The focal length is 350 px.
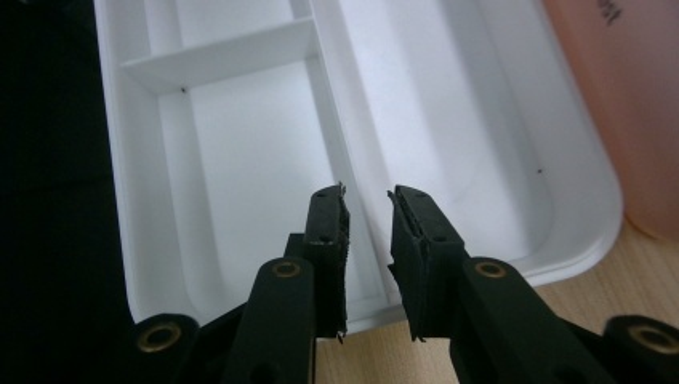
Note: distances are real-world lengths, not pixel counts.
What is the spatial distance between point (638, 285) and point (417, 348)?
0.282 ft

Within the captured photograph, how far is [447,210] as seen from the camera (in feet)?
0.450

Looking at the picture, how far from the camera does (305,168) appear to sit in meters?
0.138

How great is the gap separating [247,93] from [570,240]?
13.7 centimetres

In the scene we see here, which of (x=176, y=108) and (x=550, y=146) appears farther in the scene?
(x=176, y=108)

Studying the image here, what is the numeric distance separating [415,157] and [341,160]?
3.0 cm

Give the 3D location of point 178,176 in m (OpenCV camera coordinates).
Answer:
(-0.068, -0.006, 0.148)

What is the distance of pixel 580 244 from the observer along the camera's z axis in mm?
112

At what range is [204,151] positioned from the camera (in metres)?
0.148

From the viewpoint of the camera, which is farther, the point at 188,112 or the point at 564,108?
the point at 188,112

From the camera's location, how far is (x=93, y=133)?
153 mm

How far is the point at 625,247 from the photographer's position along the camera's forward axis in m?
0.132

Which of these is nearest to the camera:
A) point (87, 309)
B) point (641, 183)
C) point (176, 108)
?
point (641, 183)

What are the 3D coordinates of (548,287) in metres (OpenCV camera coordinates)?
(0.079, 0.036, 0.131)

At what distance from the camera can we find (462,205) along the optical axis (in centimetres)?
13.7

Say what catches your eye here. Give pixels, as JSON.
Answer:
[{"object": "divider", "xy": [332, 104]}]

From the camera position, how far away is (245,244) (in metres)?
0.137

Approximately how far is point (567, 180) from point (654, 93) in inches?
1.38
